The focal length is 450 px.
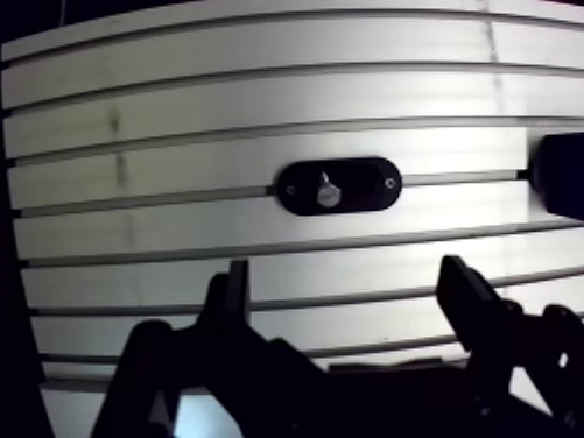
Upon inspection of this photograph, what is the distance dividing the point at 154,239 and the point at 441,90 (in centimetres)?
28.3

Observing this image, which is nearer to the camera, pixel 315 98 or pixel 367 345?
pixel 315 98

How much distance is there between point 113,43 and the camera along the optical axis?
0.356 m

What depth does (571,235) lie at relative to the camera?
38.4 centimetres

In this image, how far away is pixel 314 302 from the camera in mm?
391

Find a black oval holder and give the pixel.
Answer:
[339,186]

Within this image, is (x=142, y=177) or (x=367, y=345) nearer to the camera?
(x=142, y=177)

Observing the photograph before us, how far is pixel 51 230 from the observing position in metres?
0.375

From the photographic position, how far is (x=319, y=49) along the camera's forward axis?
0.360 m

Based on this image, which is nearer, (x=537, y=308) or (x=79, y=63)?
(x=79, y=63)

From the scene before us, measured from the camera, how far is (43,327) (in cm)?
38.6

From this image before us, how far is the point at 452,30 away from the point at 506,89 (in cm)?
7.2

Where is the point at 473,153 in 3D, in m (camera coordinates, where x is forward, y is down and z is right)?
(0.373, -0.059, 0.162)

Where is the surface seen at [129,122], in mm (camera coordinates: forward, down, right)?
(365, -84, -140)

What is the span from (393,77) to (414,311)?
20.7 cm

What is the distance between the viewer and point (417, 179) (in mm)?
381

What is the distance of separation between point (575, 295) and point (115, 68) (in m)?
0.498

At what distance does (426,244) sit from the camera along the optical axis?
38.2cm
